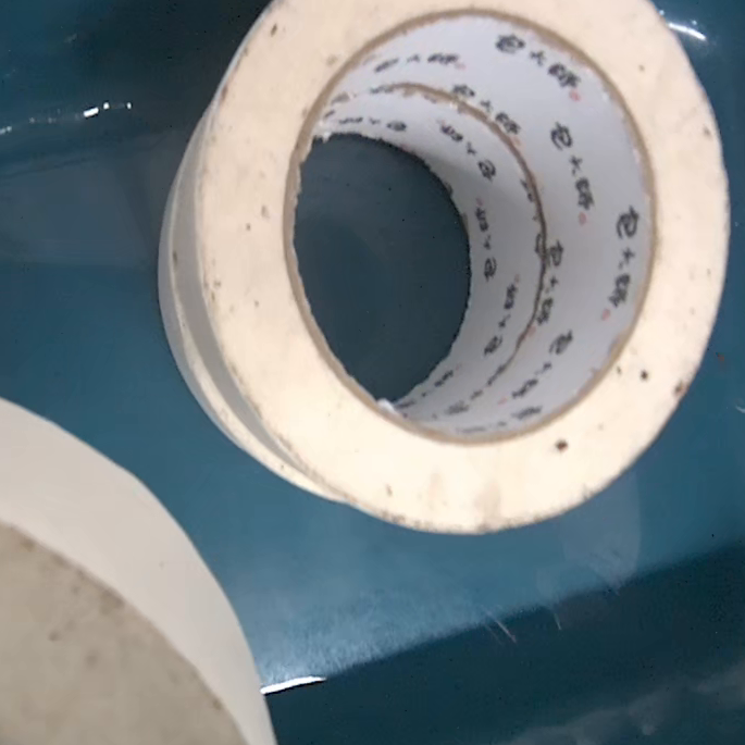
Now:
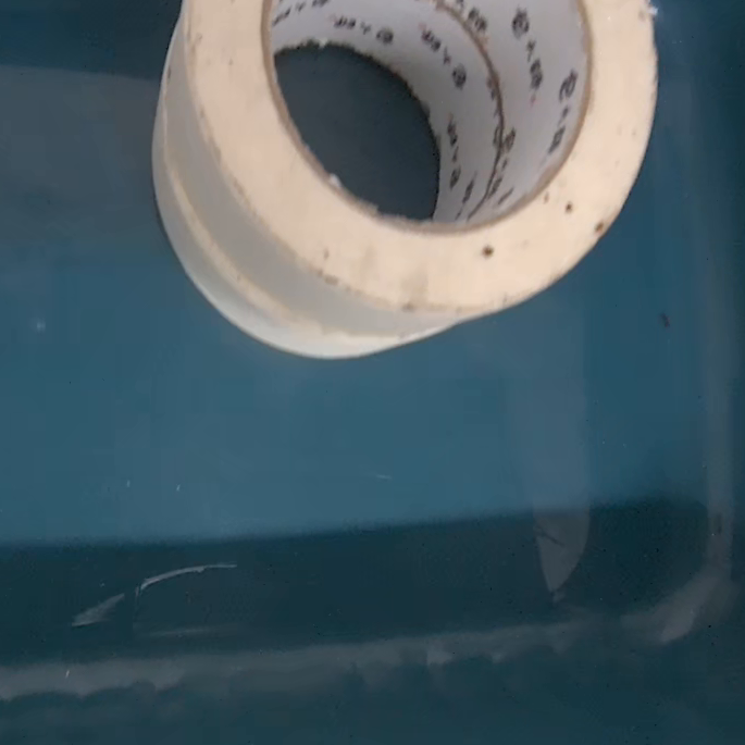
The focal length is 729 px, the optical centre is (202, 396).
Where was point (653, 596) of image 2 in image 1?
[731, 649]
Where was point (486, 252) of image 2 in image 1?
[560, 446]
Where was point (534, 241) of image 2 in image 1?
[610, 422]
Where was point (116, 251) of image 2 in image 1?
[138, 412]
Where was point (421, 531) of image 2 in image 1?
[491, 630]
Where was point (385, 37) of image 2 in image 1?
[397, 126]
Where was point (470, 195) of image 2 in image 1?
[514, 302]
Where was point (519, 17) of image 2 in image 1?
[559, 130]
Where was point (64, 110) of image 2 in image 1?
[56, 270]
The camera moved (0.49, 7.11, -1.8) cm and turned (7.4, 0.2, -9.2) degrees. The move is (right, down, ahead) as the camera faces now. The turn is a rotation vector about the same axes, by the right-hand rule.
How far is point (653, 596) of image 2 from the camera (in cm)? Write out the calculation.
Same point in image 1: (731, 649)
Lens distortion: small, but non-square pixels can throw off triangulation
Depth: about 24.3 cm
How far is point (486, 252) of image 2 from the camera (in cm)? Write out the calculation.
Same point in image 1: (560, 446)
Lens distortion: small, but non-square pixels can throw off triangulation
Depth: about 16.7 cm
